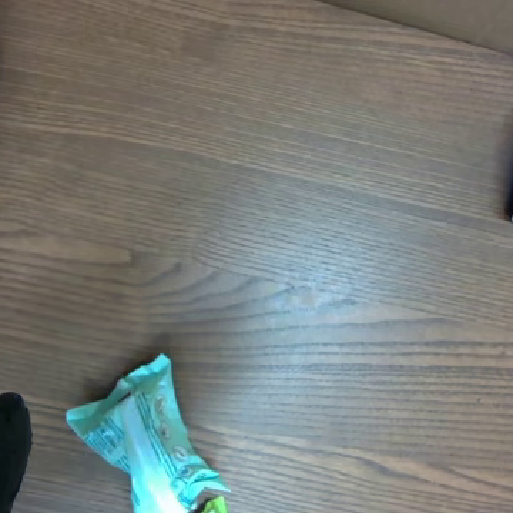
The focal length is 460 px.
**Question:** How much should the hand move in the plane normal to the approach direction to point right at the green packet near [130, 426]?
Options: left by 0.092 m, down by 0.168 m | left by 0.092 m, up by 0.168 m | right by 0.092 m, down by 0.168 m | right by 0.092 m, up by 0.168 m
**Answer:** left by 0.092 m, down by 0.168 m

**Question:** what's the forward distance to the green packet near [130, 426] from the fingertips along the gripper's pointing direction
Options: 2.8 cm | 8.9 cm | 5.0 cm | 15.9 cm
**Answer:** 15.9 cm

